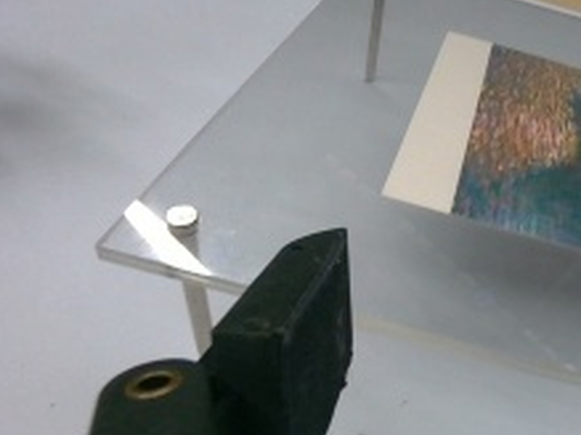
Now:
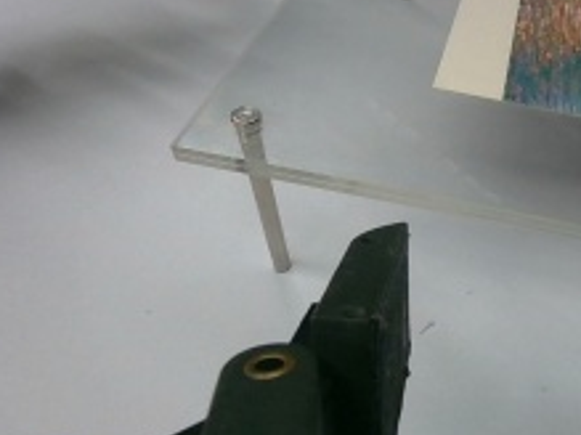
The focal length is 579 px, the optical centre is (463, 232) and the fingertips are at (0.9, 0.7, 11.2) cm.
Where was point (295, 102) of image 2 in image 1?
[238, 200]
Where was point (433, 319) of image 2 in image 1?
[364, 431]
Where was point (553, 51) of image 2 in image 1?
[504, 164]
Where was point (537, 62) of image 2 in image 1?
[488, 174]
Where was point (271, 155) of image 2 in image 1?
[207, 261]
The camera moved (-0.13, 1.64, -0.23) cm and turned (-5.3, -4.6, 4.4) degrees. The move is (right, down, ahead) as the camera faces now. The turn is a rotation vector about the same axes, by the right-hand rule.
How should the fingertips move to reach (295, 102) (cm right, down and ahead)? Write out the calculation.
Match in image 1: (238, 200)
Lens distortion: small
Without the rotation = (238, 200) rotated by (5.3, 4.6, -4.4) degrees = (285, 163)
Disparity in y = 163 - 102 = 61 px
Pixels from centre = 163 - 232 = -69 px
Depth = (focal length * move down - pixels from centre * move ahead) / disparity = (579 * 1.64 - (-69) * (-0.23)) / 61 = (949.56 - 15.87) / 61 = 933.69 / 61 = 15.3 cm
Right of the camera = (x - centre x) * depth / focal length = (295 - 463) * 15.3 / 579 = -4.4 cm
Down from the camera = (y - centre y) * depth / focal length = (102 - 232) * 15.3 / 579 = -3.4 cm
Offset = (right, down, depth) - fingertips = (-4.4, -3.4, 15.3) - (0.9, 0.7, 11.2) = (-5.3, -4.1, 4.1) cm
Between the fingers? no
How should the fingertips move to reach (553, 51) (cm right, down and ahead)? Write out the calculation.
Match in image 1: (504, 164)
Lens distortion: small
Without the rotation = (504, 164) rotated by (5.3, 4.6, -4.4) degrees = (545, 103)
Disparity in y = 103 - 51 = 52 px
Pixels from centre = 103 - 232 = -129 px
Depth = (focal length * move down - pixels from centre * move ahead) / disparity = (579 * 1.64 - (-129) * (-0.23)) / 52 = (949.56 - 29.67) / 52 = 919.89 / 52 = 17.7 cm
Right of the camera = (x - centre x) * depth / focal length = (553 - 463) * 17.7 / 579 = 2.8 cm
Down from the camera = (y - centre y) * depth / focal length = (51 - 232) * 17.7 / 579 = -5.5 cm
Offset = (right, down, depth) - fingertips = (2.8, -5.5, 17.7) - (0.9, 0.7, 11.2) = (1.9, -6.2, 6.5) cm
Between the fingers? no
